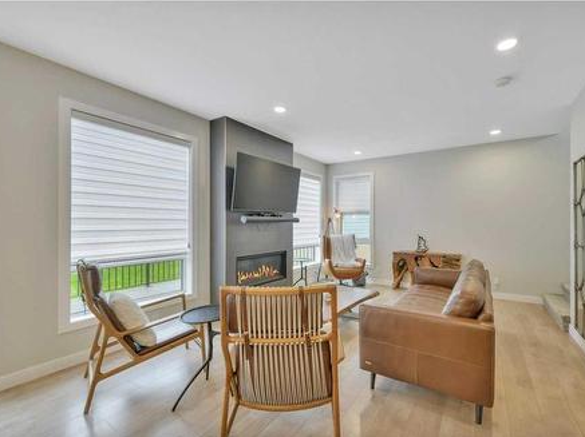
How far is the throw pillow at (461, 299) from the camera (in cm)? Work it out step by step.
Edge pixels: (463, 274), (463, 318)
True size ≈ 27.7 cm
Apparent size = 318 − 274 = 44 px
Focal length ≈ 270 px
Depth = focal length × true size / apparent size = 270 × 27.7 / 44 = 170.0 cm
